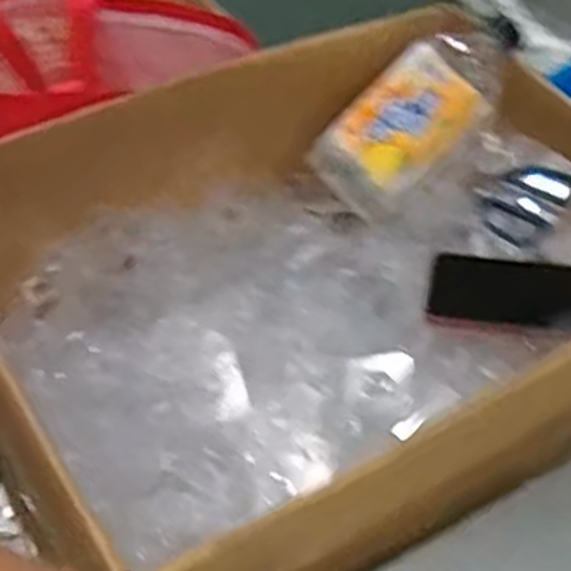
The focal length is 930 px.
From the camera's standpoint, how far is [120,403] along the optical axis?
0.717m

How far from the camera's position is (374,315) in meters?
0.816

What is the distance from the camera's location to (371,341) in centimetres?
80.8

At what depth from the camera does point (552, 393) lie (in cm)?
61.6

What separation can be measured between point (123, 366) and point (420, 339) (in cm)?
24.2

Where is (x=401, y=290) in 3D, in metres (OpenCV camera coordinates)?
(0.103, 0.004, 0.816)

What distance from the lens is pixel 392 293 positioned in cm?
81.7

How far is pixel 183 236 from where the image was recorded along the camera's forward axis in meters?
0.855

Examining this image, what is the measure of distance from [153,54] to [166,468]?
1.482 feet

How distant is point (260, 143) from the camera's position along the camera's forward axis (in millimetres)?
860

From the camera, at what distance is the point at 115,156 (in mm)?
789

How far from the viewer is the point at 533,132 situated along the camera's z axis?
32.64 inches

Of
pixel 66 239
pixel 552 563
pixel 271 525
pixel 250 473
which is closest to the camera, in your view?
pixel 271 525

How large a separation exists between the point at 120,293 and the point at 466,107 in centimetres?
34.0

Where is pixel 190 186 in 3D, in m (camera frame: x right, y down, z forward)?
(-0.087, -0.089, 0.848)

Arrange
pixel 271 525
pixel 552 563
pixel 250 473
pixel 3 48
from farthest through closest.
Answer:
pixel 3 48 → pixel 250 473 → pixel 552 563 → pixel 271 525

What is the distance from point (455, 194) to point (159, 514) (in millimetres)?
386

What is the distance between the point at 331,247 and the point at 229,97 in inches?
6.37

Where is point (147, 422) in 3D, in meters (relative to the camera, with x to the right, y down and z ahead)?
(-0.107, 0.106, 0.717)

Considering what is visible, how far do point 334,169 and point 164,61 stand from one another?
246 mm

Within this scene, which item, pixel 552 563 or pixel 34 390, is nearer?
pixel 552 563

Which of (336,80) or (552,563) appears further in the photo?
(336,80)

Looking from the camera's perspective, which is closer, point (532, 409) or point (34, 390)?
point (532, 409)
